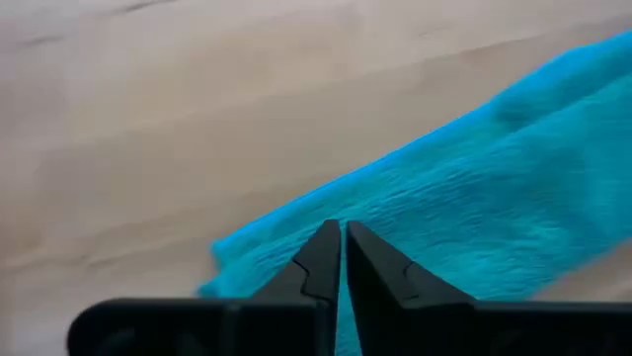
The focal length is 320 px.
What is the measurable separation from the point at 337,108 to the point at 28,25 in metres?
0.17

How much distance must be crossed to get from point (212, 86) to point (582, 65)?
0.19m

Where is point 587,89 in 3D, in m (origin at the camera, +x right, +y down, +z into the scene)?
(0.139, -0.047, 0.164)

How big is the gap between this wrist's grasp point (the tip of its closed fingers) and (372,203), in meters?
0.04

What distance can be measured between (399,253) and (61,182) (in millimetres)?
159

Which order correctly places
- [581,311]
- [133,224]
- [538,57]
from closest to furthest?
[581,311], [133,224], [538,57]

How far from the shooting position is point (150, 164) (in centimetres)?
15.3

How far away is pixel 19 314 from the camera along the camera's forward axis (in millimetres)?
138

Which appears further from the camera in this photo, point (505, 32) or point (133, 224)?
point (505, 32)

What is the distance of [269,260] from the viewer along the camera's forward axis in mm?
142

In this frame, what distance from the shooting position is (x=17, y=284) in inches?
5.52

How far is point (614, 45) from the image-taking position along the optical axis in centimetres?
16.8

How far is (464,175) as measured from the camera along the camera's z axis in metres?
0.15

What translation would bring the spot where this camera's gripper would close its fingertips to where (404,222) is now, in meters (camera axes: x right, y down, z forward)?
(0.030, 0.000, 0.039)

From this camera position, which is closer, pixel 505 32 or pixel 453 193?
pixel 453 193

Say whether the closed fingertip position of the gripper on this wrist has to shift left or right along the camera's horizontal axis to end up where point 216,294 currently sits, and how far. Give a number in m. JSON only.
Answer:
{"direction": "left", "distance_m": 0.055}

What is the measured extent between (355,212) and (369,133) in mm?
40

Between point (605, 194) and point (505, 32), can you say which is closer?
point (605, 194)

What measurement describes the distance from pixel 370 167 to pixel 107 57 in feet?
0.48

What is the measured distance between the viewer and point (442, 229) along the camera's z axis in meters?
0.15

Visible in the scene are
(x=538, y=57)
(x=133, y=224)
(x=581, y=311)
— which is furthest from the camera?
(x=538, y=57)

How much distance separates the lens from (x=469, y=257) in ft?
0.48

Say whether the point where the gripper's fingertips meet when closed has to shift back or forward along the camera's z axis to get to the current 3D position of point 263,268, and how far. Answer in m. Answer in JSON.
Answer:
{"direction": "forward", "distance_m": 0.032}

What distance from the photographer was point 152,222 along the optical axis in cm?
14.7

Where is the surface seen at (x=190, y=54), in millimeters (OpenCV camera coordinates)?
(-66, -65, 164)

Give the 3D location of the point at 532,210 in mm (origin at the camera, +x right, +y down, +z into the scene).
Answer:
(103, 14, 152)
